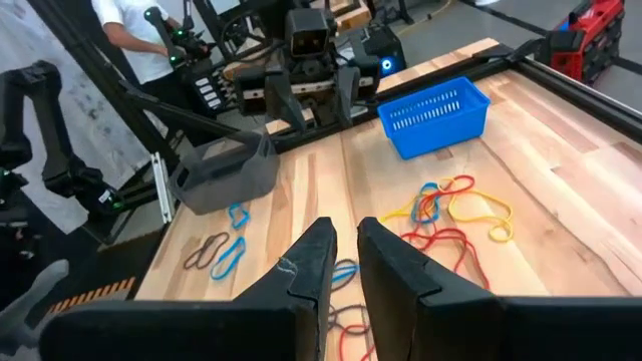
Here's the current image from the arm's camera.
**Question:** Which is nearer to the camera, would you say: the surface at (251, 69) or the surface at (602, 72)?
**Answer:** The surface at (251, 69).

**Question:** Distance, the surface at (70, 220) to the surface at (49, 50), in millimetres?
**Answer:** Roughly 1605 mm.

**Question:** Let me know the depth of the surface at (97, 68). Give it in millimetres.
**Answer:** Roughly 596 mm.

